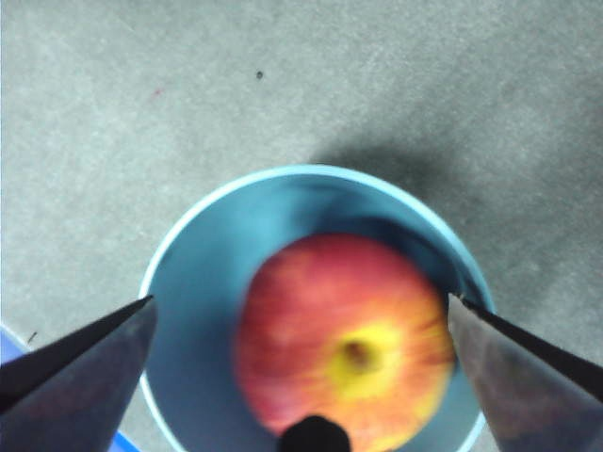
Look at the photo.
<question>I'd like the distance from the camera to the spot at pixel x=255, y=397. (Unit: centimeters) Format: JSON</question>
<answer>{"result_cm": 13.6}</answer>
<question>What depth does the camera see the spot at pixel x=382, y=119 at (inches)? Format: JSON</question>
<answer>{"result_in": 7.2}</answer>
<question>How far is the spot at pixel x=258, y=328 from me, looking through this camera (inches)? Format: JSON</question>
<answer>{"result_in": 5.2}</answer>
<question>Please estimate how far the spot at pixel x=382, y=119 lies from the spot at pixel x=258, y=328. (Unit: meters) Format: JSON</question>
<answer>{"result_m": 0.105}</answer>
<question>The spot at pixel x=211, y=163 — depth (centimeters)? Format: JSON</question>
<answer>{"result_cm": 19.8}</answer>
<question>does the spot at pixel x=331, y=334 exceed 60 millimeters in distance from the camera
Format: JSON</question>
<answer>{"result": true}</answer>
